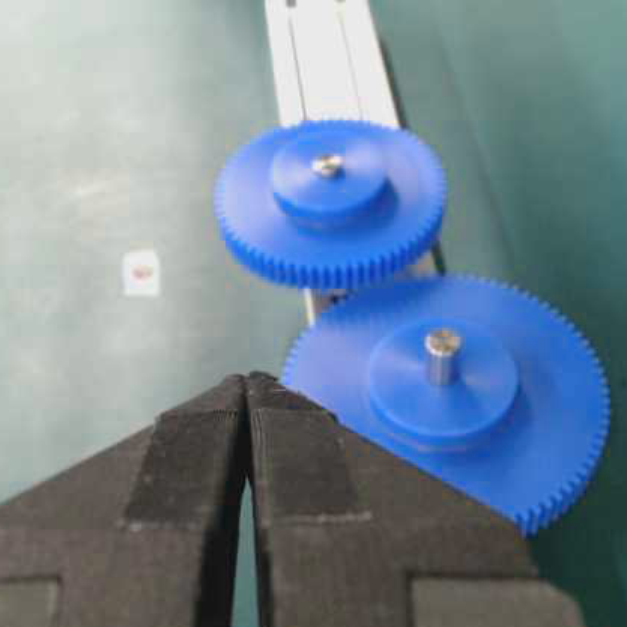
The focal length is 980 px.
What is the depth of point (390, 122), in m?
0.51
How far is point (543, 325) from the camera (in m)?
0.37
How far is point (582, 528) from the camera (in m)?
0.38
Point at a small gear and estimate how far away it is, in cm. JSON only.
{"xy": [328, 203], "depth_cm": 39.0}
